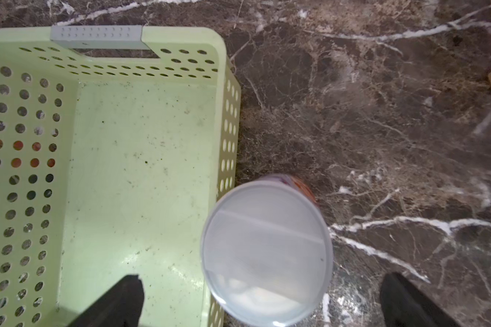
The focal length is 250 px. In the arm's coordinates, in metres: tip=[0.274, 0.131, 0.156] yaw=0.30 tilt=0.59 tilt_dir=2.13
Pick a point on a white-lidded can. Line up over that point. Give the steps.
White-lidded can: pixel (267, 252)
Where the gripper would land: (268, 266)
Gap right in the picture ~ 0.000 m
Gap up in the picture ~ 0.006 m
Picture right, in the arm's axes = (cos(yaw), sin(yaw)) = (cos(0.30), sin(0.30)) = (0.955, 0.296)
Picture up, in the arm's axes = (-sin(yaw), cos(yaw)) = (-0.296, 0.955)
Move = gap right * picture right + gap up * picture up = 0.000 * (0.955, 0.296) + 0.006 * (-0.296, 0.955) = (-0.002, 0.006) m
Target = tip + move = (0.274, 0.131) + (-0.002, 0.006) = (0.272, 0.137) m
Distance to move = sqrt((-0.002)**2 + 0.006**2) = 0.006 m
Already lined up (within 0.02 m)? 0.006 < 0.02, so yes
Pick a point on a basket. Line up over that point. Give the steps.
Basket: pixel (23, 194)
Where the gripper would land: (268, 266)
Gap right in the picture ~ -0.237 m
Gap up in the picture ~ 0.022 m
Picture right, in the arm's axes = (cos(yaw), sin(yaw)) = (cos(0.30), sin(0.30)) = (0.955, 0.296)
Picture up, in the arm's axes = (-sin(yaw), cos(yaw)) = (-0.296, 0.955)
Move = gap right * picture right + gap up * picture up = -0.237 * (0.955, 0.296) + 0.022 * (-0.296, 0.955) = (-0.233, -0.049) m
Target = tip + move = (0.274, 0.131) + (-0.233, -0.049) = (0.041, 0.082) m
Distance to move = sqrt((-0.233)**2 + (-0.049)**2) = 0.238 m
Already lined up (within 0.02 m)? 0.238 >= 0.02, so no
